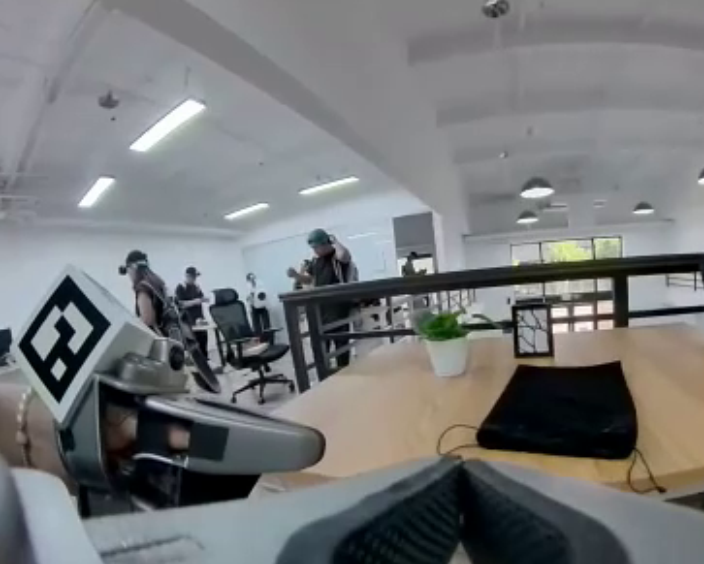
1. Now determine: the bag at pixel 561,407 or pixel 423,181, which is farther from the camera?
Pixel 423,181.
